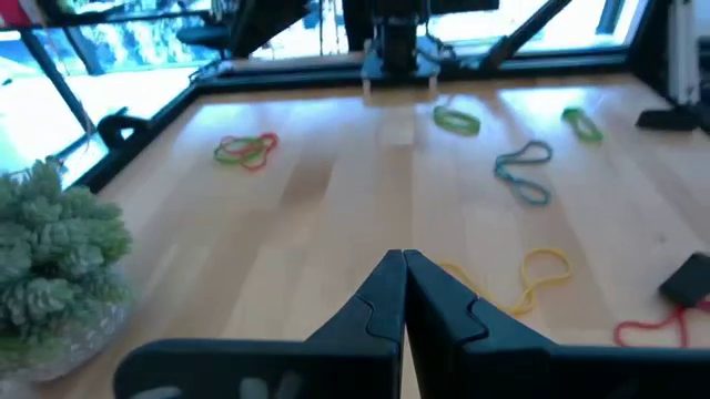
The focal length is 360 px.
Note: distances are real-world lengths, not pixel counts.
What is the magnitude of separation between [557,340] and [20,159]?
319.7 centimetres

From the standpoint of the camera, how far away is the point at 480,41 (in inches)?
24.78

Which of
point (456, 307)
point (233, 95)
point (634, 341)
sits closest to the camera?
point (456, 307)

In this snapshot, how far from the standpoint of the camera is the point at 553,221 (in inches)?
12.72

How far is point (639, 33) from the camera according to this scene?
0.514 metres

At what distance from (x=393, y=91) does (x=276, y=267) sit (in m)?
0.373

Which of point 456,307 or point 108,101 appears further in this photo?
point 108,101

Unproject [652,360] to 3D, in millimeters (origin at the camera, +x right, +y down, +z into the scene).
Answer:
(28, 15, 33)

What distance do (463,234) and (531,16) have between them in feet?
1.267

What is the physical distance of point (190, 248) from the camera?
1.128ft

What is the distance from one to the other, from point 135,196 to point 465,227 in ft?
1.227

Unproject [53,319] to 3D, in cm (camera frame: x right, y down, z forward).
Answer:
(-17.3, 6.6, 20.2)

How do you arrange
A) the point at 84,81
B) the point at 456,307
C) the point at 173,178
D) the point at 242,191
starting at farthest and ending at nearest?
the point at 84,81 > the point at 173,178 > the point at 242,191 > the point at 456,307

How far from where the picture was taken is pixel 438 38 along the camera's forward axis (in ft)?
2.048

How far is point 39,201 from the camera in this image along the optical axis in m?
0.217

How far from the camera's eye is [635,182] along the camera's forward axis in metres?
0.352

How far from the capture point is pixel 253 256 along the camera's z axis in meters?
0.328

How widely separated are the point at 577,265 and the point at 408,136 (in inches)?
9.81

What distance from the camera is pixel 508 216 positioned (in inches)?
13.15

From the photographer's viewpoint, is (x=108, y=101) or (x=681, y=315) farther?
(x=108, y=101)

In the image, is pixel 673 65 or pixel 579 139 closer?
pixel 579 139

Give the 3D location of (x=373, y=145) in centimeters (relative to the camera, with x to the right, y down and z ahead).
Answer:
(1.9, -7.3, 45.5)

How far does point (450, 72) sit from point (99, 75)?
4.125m
